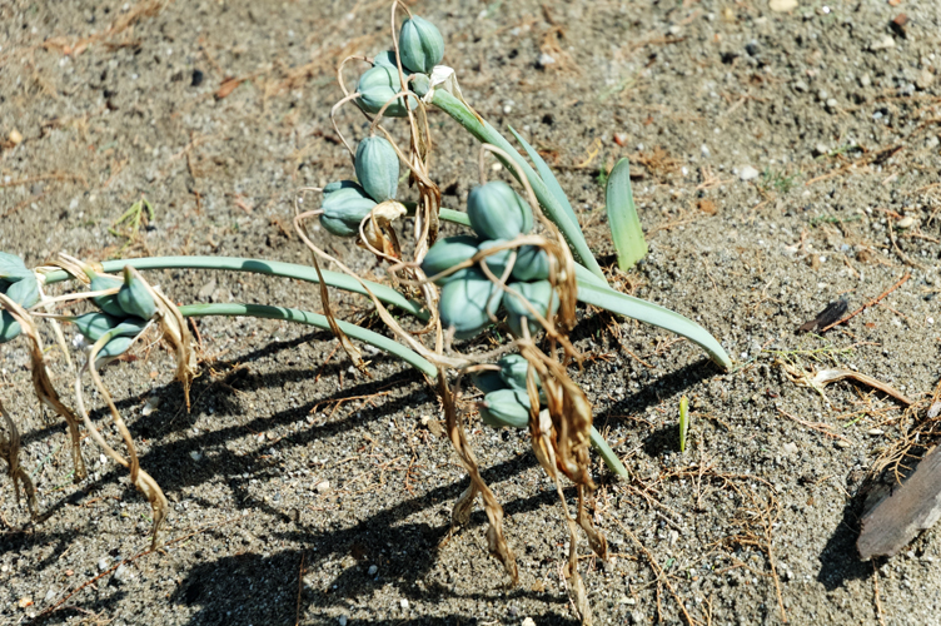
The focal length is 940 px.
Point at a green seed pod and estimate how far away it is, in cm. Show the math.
Location: (105, 324)
Edges: (70, 321), (145, 326)
Size in the image = sqrt((145 - 70)**2 + (326 - 321)**2) = 75 px
Real size ~ 3.2 cm
Distance from the camera = focal length * real size / size in the image = 940 * 3.2 / 75 = 40.1 cm
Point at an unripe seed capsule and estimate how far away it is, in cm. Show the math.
Location: (468, 303)
Edges: (454, 336), (486, 277)
Size in the image = sqrt((486 - 454)**2 + (336 - 277)**2) = 67 px
Real size ~ 2.5 cm
Distance from the camera = focal length * real size / size in the image = 940 * 2.5 / 67 = 35.1 cm
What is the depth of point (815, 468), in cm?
48.9
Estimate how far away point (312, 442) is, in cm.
56.5
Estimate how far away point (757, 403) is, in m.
0.51
